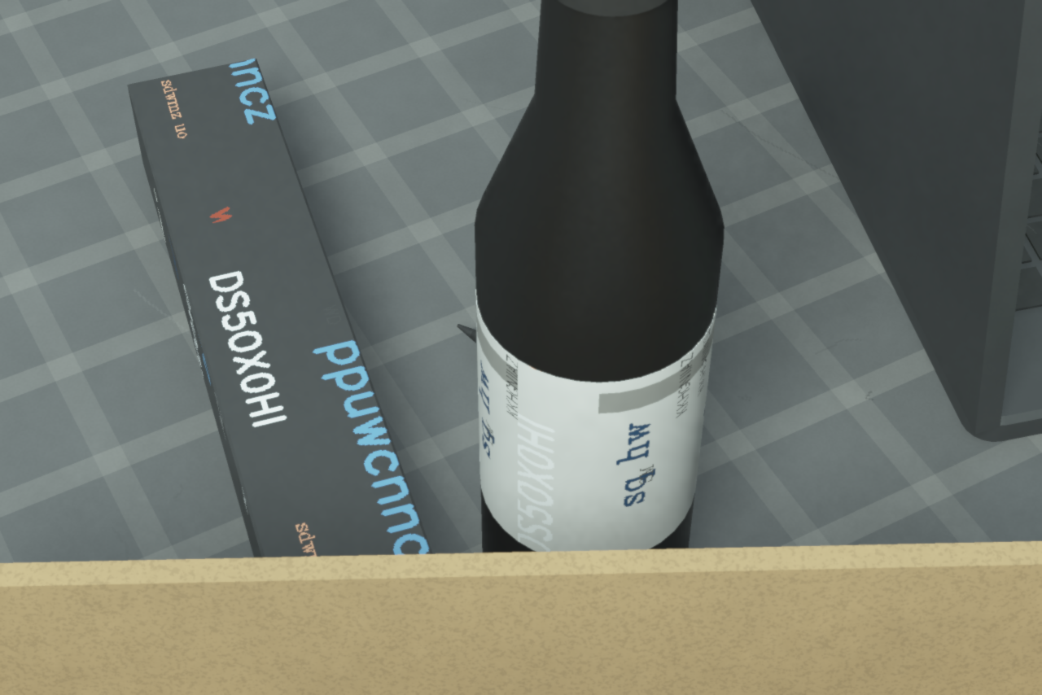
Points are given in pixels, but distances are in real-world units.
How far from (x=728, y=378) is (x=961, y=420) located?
7.3cm

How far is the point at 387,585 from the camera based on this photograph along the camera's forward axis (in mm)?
420

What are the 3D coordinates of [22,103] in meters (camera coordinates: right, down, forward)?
(-0.180, -0.088, 0.697)

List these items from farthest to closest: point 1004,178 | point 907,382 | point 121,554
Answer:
point 907,382, point 121,554, point 1004,178

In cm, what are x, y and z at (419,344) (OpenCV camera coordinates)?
(-3.3, -0.1, 62.1)

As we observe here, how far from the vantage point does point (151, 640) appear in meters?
0.434

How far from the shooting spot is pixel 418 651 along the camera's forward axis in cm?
44.0

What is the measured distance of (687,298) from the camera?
0.450 metres

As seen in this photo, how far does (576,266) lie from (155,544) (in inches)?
7.66

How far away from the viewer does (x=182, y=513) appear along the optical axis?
577 mm

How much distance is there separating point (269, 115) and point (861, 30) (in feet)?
0.637

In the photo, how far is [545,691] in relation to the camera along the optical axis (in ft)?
1.492

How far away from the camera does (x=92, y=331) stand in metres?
0.625

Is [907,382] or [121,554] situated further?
[907,382]

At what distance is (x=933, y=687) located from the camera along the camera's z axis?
1.503ft

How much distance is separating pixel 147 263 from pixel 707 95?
0.690 ft

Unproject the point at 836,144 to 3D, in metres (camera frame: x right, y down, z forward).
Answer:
(0.108, -0.070, 0.662)

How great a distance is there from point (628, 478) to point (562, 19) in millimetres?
136

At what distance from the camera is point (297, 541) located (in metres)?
0.524

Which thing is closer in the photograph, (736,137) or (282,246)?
(282,246)

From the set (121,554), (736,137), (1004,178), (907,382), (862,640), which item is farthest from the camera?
(736,137)

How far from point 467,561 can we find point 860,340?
0.241 metres
